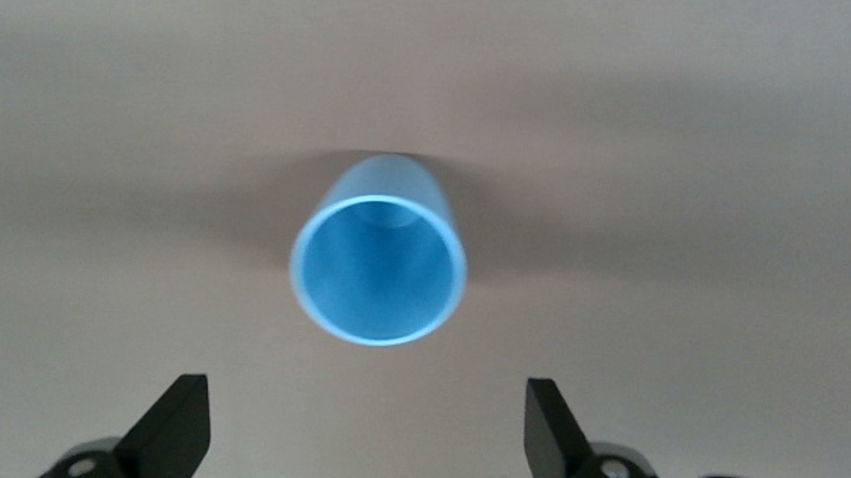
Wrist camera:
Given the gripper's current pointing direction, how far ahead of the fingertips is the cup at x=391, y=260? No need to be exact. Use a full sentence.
The cup at x=391, y=260 lies ahead of the gripper tips, along the gripper axis, by 6 in.

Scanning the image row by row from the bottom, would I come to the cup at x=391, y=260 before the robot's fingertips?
No.

